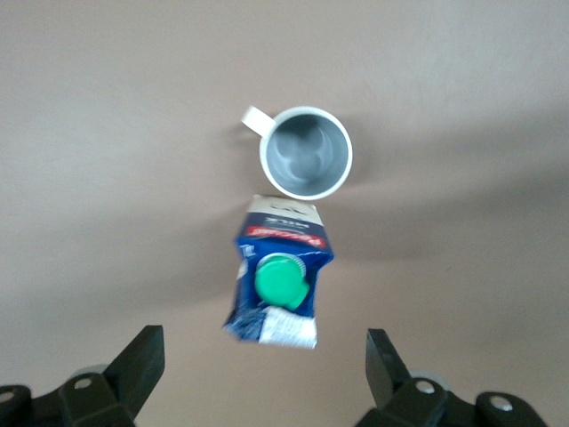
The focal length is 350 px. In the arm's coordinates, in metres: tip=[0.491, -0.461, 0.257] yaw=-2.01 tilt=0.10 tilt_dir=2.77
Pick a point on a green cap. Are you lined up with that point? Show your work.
Green cap: at (281, 285)
Going straight down, the gripper lands at: (271, 289)
Offset right in the image ≈ 0.006 m
Offset up in the image ≈ 0.003 m
Image right, in the arm's axes = (cos(yaw), sin(yaw)) = (cos(-2.01), sin(-2.01)) = (-0.425, -0.905)
Image up, in the arm's axes = (-sin(yaw), cos(yaw)) = (0.905, -0.425)
Move = offset right * image right + offset up * image up = 0.006 * (-0.425, -0.905) + 0.003 * (0.905, -0.425) = (0.000, -0.007) m
New position = tip + move = (0.491, -0.461) + (0.000, -0.007) = (0.491, -0.468) m
Distance to move = sqrt(0.000^2 + (-0.007)^2) = 0.007 m
Lined up (within 0.02 m)? 0.007 < 0.02, so yes
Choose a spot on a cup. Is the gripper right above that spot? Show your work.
Cup: at (305, 149)
Going straight down, the gripper lands at: (271, 289)
Offset right in the image ≈ 0.035 m
Offset up in the image ≈ 0.095 m
Image right, in the arm's axes = (cos(yaw), sin(yaw)) = (cos(-2.01), sin(-2.01)) = (-0.425, -0.905)
Image up, in the arm's axes = (-sin(yaw), cos(yaw)) = (0.905, -0.425)
Move = offset right * image right + offset up * image up = 0.035 * (-0.425, -0.905) + 0.095 * (0.905, -0.425) = (0.071, -0.072) m
New position = tip + move = (0.491, -0.461) + (0.071, -0.072) = (0.562, -0.533) m
Distance to move = sqrt(0.071^2 + (-0.072)^2) = 0.101 m
Lined up (within 0.02 m)? 0.101 >= 0.02, so no
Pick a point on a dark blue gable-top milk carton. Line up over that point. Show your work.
Dark blue gable-top milk carton: at (283, 245)
Going straight down, the gripper lands at: (271, 289)
Offset right in the image ≈ 0.009 m
Offset up in the image ≈ 0.028 m
Image right, in the arm's axes = (cos(yaw), sin(yaw)) = (cos(-2.01), sin(-2.01)) = (-0.425, -0.905)
Image up, in the arm's axes = (-sin(yaw), cos(yaw)) = (0.905, -0.425)
Move = offset right * image right + offset up * image up = 0.009 * (-0.425, -0.905) + 0.028 * (0.905, -0.425) = (0.022, -0.020) m
New position = tip + move = (0.491, -0.461) + (0.022, -0.020) = (0.513, -0.481) m
Distance to move = sqrt(0.022^2 + (-0.020)^2) = 0.030 m
Already lined up (within 0.02 m)? 0.030 >= 0.02, so no
